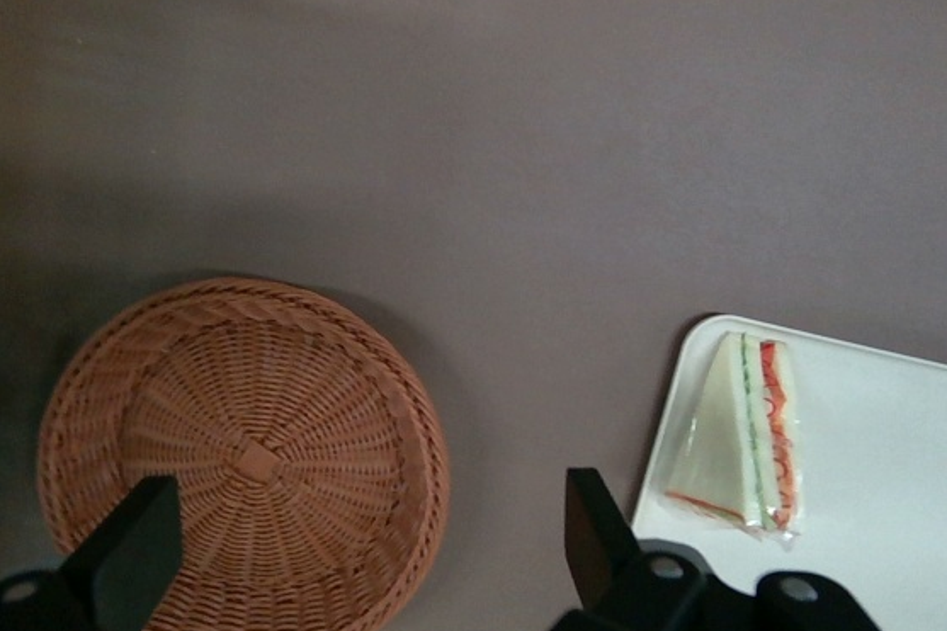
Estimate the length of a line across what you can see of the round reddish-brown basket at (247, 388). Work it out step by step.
Actual span ≈ 29.0 cm
Opposite edges: (39, 466), (446, 466)
Span in the image = 446 − 39 = 407 px
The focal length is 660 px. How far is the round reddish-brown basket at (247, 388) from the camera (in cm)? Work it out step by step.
Distance = focal length × actual span / span in the image = 660 × 29.0 / 407 = 47.0 cm
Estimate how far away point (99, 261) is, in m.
0.50
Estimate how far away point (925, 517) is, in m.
0.53
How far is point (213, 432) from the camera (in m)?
0.50
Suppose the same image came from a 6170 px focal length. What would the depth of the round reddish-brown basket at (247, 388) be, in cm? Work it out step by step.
Distance = focal length × actual span / span in the image = 6170 × 29.0 / 407 = 439.6 cm
